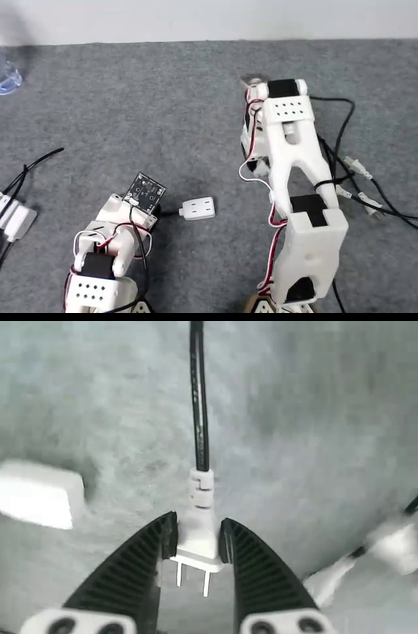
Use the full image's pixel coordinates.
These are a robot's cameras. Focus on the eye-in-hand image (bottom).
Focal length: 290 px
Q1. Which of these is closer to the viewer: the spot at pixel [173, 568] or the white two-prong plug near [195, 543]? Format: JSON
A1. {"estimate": "white two-prong plug near [195, 543]"}

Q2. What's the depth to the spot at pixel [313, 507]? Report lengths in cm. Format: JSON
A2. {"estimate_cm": 20.0}

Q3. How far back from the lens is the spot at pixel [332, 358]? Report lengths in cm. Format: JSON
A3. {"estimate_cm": 15.6}

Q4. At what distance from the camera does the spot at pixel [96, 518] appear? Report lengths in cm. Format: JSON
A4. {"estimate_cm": 20.6}

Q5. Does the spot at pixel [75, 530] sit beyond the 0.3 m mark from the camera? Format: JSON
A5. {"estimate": false}

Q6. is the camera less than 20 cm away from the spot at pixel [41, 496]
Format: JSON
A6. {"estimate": true}

